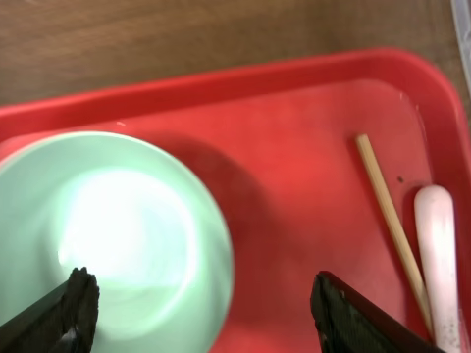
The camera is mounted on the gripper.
[request] gripper has to go left to reach the pale green bowl at (88,246)?
[reply] yes
[request] fingertips to the red tray at (284,147), full move in tool frame pls
[reply] right 4.7cm; up 0.5cm; forward 10.7cm
[request] Quick check: fingertips to the pale green bowl at (88,246), along the approach axis, how far?
[reply] 7.1cm
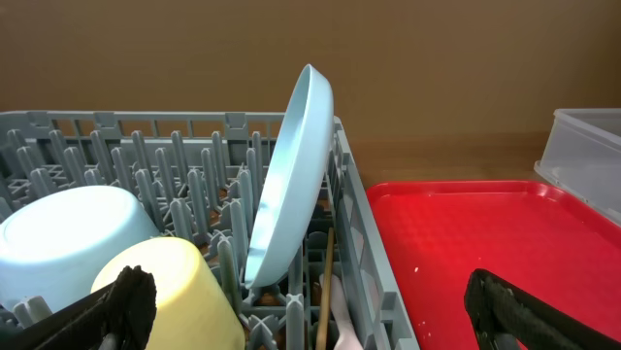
[request] gripper has to go left to reach the white fork at (342,311)?
[reply] no
[request] fingertips to the cup at (166,291), full move in tool frame pls
[reply] left 7.2cm; down 4.9cm; forward 4.5cm
[request] Quick check: fingertips to the plate at (290,175), along the approach axis, how far?
[reply] 8.6cm
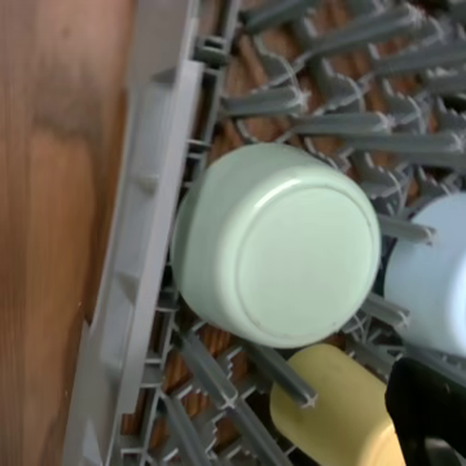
[request] gripper has to go left to reach the green bowl at (285,246)?
[reply] no
[request] Quick check: fingertips to the green bowl at (285,246), along the approach axis, how far?
[reply] 11.1cm
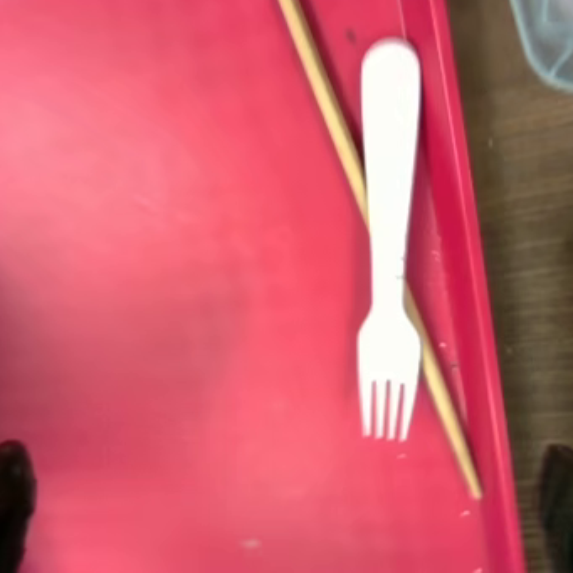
[request] gripper has to go left to reach the fork at (387,236)?
[reply] no
[request] Quick check: fingertips to the fork at (387,236), along the approach axis, how far?
[reply] 13.3cm
